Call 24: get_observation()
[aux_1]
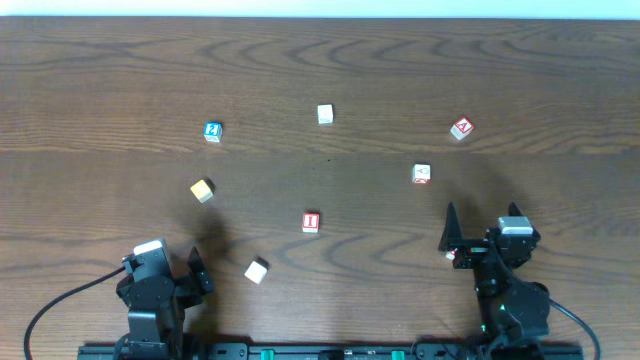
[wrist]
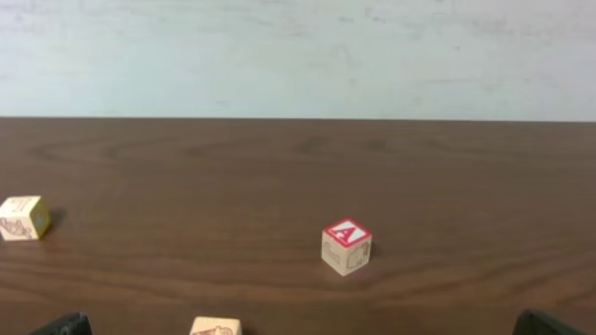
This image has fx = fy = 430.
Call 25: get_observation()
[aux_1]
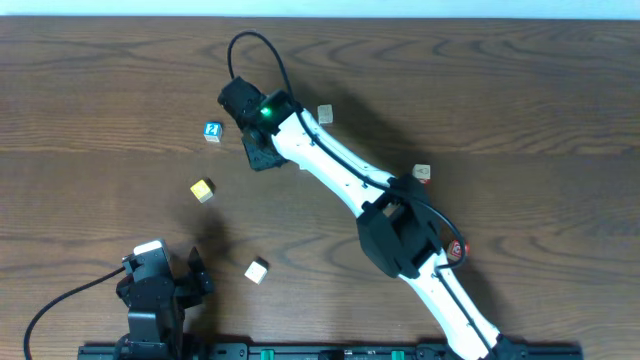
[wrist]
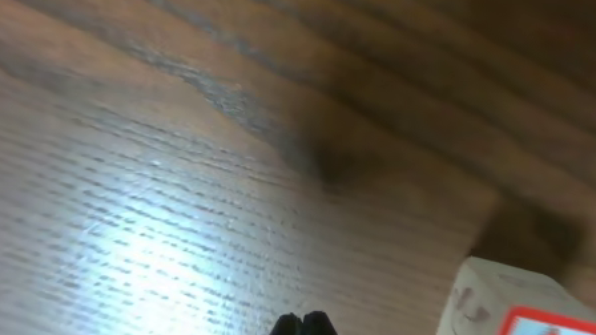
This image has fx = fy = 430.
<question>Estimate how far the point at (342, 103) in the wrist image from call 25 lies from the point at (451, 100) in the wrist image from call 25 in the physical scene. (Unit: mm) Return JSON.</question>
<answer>{"estimate_mm": 31}</answer>
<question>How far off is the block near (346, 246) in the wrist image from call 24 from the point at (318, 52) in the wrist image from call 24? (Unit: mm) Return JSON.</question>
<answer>{"estimate_mm": 339}</answer>
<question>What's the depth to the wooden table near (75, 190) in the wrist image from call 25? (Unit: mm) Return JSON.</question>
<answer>{"estimate_mm": 129}</answer>
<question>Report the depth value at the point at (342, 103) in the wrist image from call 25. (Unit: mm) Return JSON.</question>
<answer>{"estimate_mm": 125}</answer>
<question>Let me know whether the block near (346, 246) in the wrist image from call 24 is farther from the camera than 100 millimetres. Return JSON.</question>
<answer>{"estimate": true}</answer>
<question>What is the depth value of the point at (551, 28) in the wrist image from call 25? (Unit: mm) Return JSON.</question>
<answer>{"estimate_mm": 121}</answer>
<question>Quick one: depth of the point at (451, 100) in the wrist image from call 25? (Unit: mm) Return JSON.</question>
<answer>{"estimate_mm": 125}</answer>
